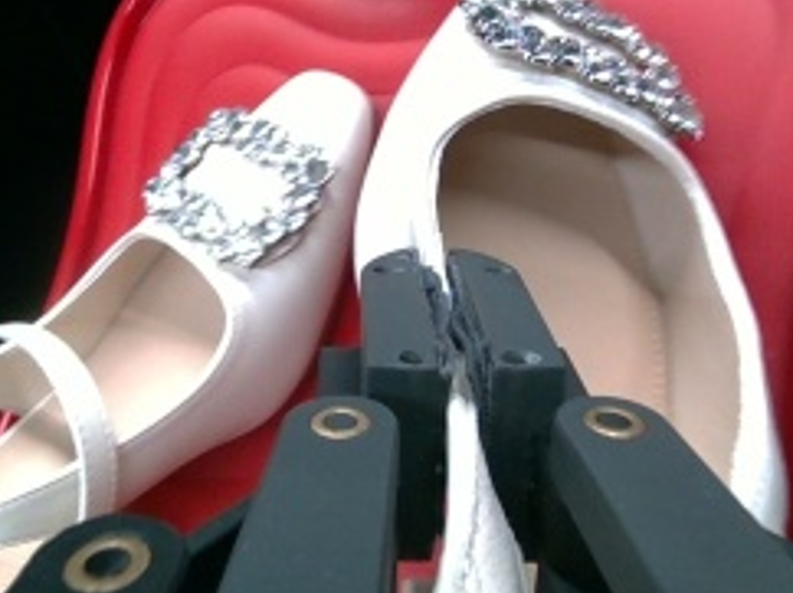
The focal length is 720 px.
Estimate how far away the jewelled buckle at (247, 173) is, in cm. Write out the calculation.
Actual size ≈ 4.0 cm
Endpoints: (199, 245), (279, 128)
Size in the image = sqrt((279 - 199)^2 + (245 - 128)^2) = 142 px
Distance from the camera = focal length * actual size / size in the image = 720 * 4.0 / 142 = 20.3 cm
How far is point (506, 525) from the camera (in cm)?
8.3
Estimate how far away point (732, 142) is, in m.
0.175
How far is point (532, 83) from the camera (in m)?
0.161
